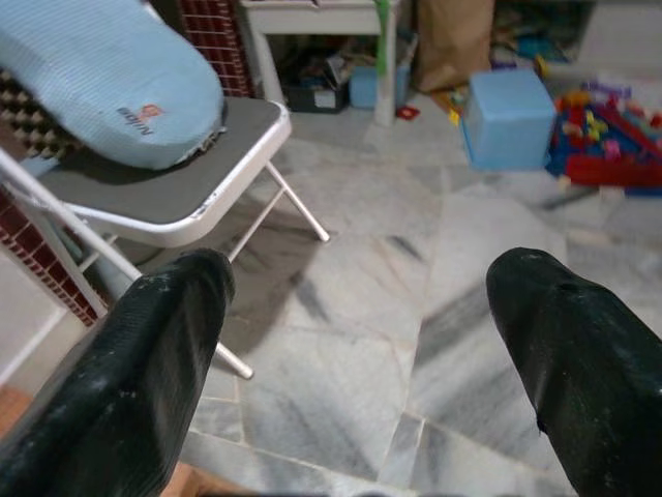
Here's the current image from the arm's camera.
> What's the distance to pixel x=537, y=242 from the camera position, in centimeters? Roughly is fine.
Approximately 103 centimeters.
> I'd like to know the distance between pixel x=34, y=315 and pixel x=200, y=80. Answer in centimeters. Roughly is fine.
Approximately 58 centimeters.
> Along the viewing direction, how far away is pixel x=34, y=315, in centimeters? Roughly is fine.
Approximately 85 centimeters.
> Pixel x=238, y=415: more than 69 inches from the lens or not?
Nope.
